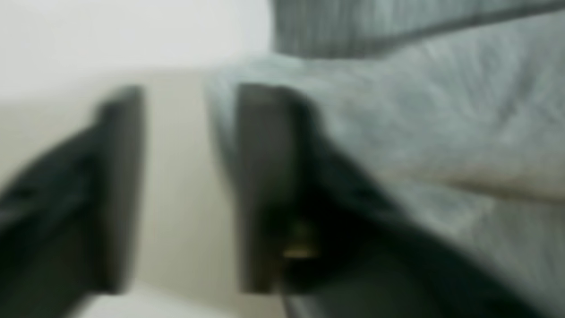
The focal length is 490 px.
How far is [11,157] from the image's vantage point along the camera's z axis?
185mm

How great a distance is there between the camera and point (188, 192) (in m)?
0.186

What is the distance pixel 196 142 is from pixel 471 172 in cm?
9.3

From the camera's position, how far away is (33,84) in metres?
0.177

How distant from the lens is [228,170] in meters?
0.183

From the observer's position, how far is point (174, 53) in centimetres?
17.3

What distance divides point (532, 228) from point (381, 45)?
77 millimetres

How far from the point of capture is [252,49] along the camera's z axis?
0.566 feet

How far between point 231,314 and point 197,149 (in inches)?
2.75

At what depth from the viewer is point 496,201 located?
170 millimetres

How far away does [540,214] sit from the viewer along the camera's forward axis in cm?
17.1

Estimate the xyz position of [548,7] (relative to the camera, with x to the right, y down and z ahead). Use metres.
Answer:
(0.085, -0.049, 0.172)

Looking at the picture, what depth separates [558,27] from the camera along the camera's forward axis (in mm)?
172

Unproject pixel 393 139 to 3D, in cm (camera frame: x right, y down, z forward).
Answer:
(3.4, -0.6, 16.0)

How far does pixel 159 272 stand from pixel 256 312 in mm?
42

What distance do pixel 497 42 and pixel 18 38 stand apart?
6.64 inches

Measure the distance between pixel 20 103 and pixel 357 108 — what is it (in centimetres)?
12.9

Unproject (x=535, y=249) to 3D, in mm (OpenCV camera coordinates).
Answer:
(80, 29, 173)
